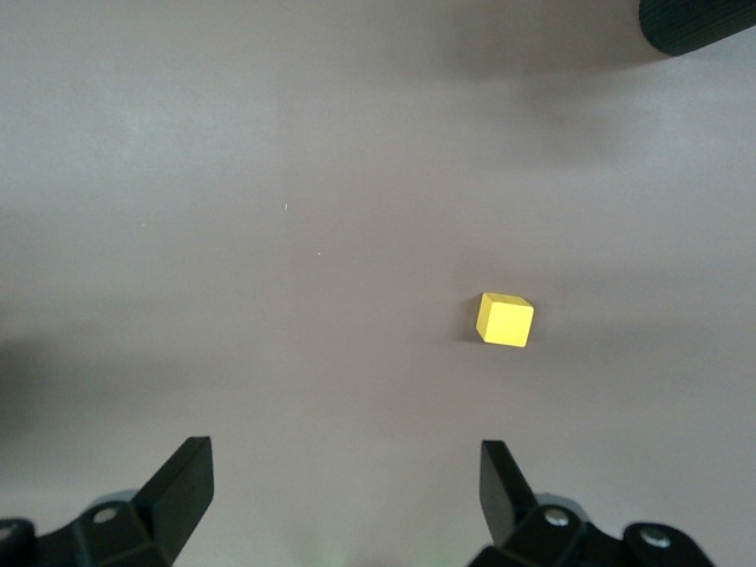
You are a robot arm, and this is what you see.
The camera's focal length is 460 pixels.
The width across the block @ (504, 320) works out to 6.5 cm.
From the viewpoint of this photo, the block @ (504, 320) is 51.1 cm away.
